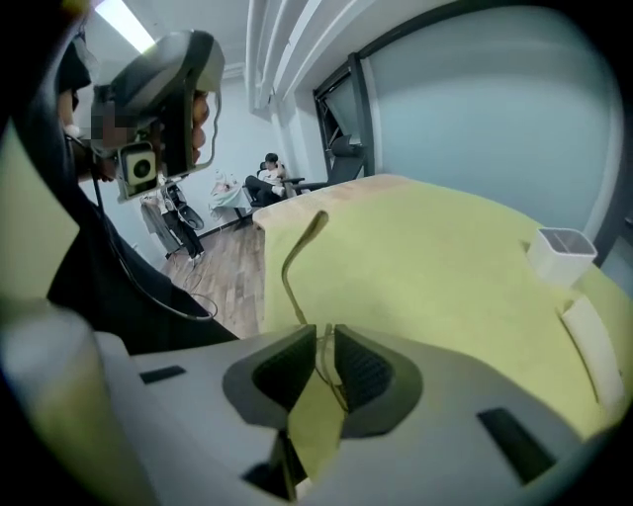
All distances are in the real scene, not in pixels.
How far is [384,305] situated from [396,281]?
1.83 inches

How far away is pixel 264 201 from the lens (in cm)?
174.0

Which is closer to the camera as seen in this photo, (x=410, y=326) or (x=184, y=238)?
(x=410, y=326)

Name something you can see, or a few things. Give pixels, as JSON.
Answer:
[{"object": "glasses", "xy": [314, 228]}]

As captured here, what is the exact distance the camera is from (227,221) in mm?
2463

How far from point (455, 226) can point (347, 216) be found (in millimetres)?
271

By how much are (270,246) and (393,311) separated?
0.285 metres

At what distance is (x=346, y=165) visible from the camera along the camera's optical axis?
1.121m

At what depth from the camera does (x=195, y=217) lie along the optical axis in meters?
1.740

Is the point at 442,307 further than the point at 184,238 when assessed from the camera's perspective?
No

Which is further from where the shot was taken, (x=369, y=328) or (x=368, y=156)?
(x=368, y=156)

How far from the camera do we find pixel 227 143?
6.244ft

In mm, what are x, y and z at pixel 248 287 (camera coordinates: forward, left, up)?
(1268, 661, -345)

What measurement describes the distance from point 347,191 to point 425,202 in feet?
1.001

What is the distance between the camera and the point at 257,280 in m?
1.320

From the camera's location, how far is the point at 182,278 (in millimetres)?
1524

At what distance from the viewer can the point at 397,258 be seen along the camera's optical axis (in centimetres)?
23.5

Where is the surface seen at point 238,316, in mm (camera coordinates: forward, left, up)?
(1022, 640, -526)
